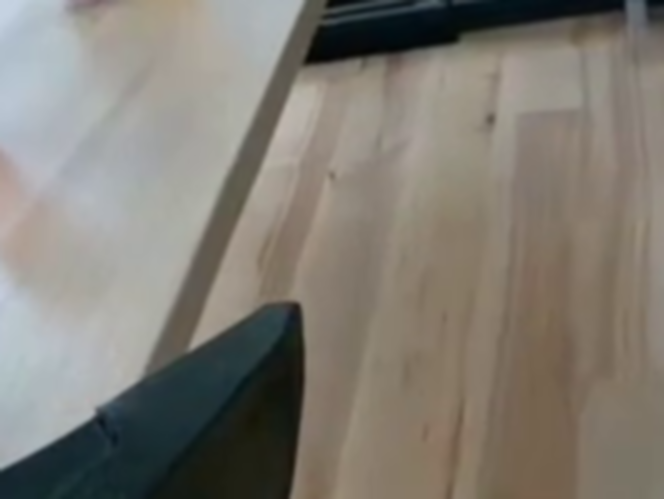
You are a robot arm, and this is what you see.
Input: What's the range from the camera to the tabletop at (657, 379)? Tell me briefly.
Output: 32 cm.
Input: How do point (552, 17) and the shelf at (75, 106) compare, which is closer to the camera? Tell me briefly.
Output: Closer: the shelf at (75, 106)
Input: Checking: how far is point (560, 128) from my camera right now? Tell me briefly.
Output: About 44 cm from the camera.
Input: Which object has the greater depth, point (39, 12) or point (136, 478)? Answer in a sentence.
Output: Point (39, 12) sits farther back.
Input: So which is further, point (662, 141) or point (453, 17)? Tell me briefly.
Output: Farther: point (453, 17)
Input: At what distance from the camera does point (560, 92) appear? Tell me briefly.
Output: Close to 46 cm.
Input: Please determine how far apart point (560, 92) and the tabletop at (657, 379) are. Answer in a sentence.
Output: It comes to 19 cm.
